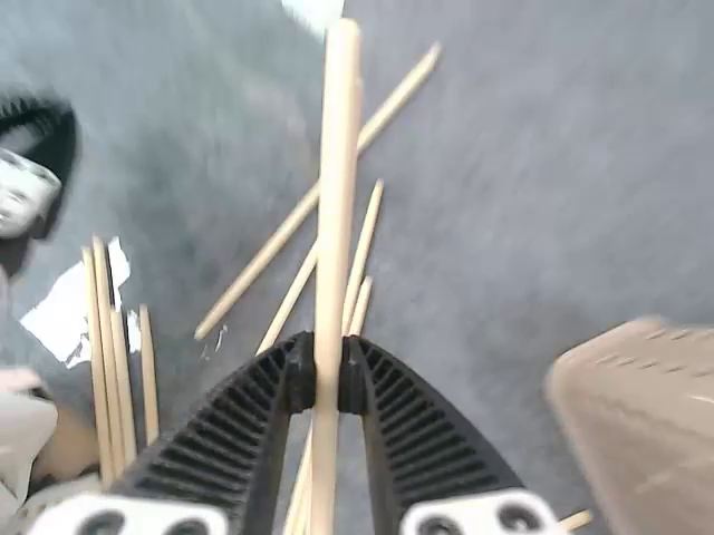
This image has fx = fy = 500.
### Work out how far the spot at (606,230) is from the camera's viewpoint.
From the lens, the spot at (606,230) is about 27.6 centimeters away.

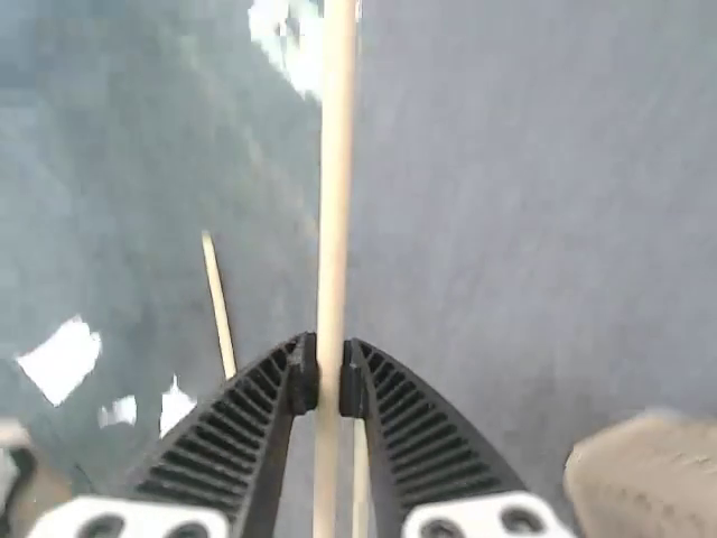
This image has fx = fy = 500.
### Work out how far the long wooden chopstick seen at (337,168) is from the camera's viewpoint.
From the lens, the long wooden chopstick seen at (337,168) is about 10.2 centimeters away.

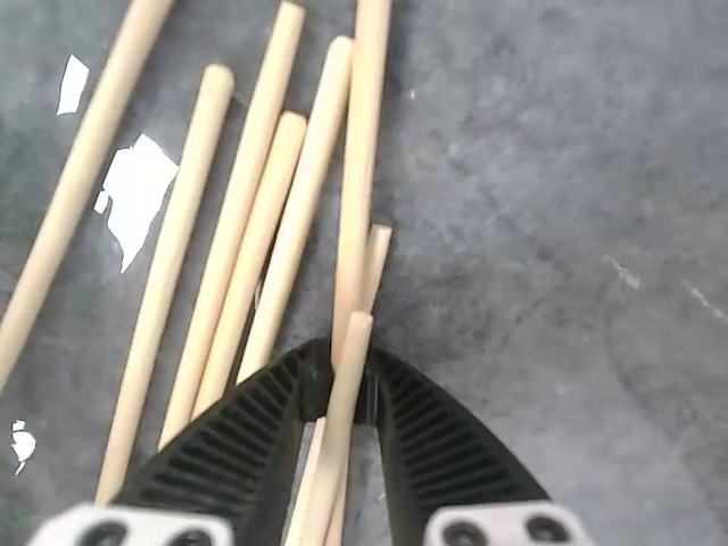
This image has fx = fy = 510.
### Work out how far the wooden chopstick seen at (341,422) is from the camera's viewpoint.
From the lens, the wooden chopstick seen at (341,422) is about 10.8 centimeters away.

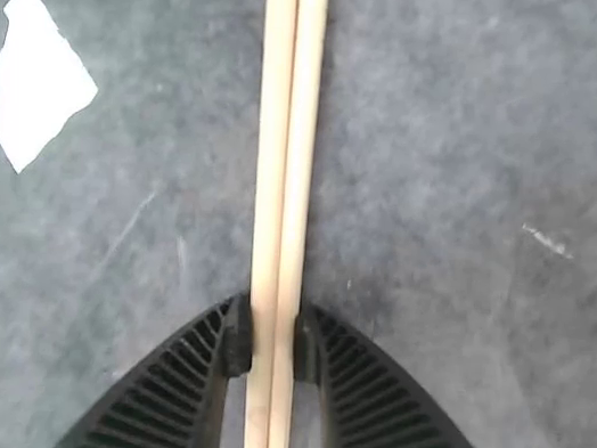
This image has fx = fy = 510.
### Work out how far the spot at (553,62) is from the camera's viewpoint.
From the lens, the spot at (553,62) is about 10.4 centimeters away.

